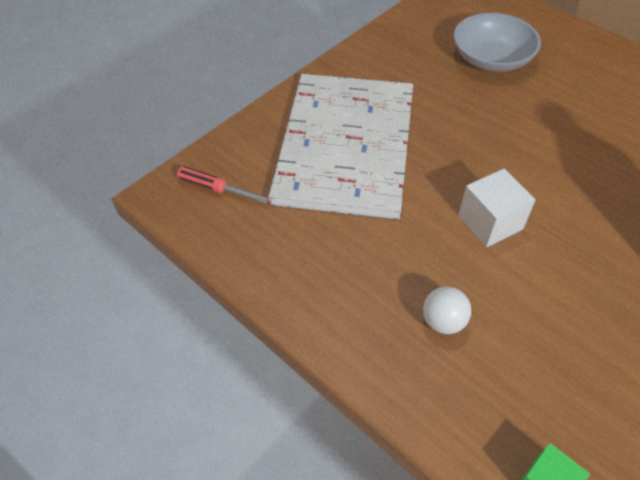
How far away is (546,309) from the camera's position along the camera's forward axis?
534 mm

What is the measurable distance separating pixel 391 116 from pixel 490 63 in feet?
0.45

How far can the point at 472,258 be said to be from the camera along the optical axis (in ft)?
1.86

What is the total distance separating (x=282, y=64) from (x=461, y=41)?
54.46 inches

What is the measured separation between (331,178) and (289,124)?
92 millimetres

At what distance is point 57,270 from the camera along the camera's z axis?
1.56m

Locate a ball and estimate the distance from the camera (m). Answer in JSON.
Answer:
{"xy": [447, 310], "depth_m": 0.492}

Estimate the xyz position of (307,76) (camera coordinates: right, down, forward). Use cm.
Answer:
(-1.5, -19.2, 70.8)

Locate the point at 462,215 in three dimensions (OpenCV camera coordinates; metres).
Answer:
(0.140, -0.024, 0.590)

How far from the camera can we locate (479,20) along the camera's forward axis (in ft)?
2.47

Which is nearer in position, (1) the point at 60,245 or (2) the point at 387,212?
(2) the point at 387,212

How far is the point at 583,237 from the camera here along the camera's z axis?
580 millimetres

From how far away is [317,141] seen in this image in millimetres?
644

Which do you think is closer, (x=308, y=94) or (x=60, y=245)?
(x=308, y=94)

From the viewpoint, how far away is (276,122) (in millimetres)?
680

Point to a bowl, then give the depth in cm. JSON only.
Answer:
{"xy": [496, 41], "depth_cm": 75.5}

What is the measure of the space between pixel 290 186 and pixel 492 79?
0.967 ft

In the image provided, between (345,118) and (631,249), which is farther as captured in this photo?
(345,118)

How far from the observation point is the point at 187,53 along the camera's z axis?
82.18 inches
